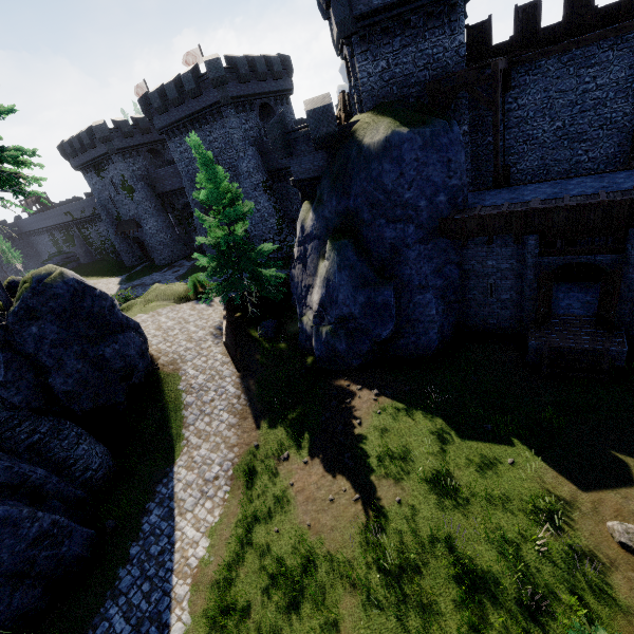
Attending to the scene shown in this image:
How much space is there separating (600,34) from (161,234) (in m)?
44.5

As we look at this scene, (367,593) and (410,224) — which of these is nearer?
(367,593)

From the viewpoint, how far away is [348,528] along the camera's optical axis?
10407 mm

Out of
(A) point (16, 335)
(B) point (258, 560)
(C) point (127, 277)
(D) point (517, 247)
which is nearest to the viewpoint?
(B) point (258, 560)

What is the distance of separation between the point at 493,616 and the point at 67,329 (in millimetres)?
15977

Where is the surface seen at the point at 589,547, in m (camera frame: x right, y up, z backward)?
(6.74, -5.71, -8.27)

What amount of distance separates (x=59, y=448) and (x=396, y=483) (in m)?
13.2

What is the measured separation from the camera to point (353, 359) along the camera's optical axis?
16577 mm

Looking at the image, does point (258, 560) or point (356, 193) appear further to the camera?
point (356, 193)

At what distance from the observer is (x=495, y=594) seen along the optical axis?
8.06 metres

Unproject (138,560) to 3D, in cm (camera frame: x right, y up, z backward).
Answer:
(-601, -823, -1135)

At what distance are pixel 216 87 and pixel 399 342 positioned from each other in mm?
26780

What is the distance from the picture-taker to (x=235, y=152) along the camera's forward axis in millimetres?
31835

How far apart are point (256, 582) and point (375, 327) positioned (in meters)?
10.6

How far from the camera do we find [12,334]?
1189cm

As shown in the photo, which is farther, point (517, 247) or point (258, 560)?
point (517, 247)

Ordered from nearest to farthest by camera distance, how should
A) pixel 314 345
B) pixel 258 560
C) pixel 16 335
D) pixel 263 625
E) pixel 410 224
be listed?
pixel 263 625 < pixel 258 560 < pixel 16 335 < pixel 410 224 < pixel 314 345

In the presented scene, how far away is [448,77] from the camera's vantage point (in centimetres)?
1612

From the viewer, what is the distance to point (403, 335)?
1618 centimetres

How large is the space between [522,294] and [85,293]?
18319 mm

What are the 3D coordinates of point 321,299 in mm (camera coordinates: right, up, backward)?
(254, 878, -17058)

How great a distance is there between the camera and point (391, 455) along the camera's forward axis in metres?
12.0

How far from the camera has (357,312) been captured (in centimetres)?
1606
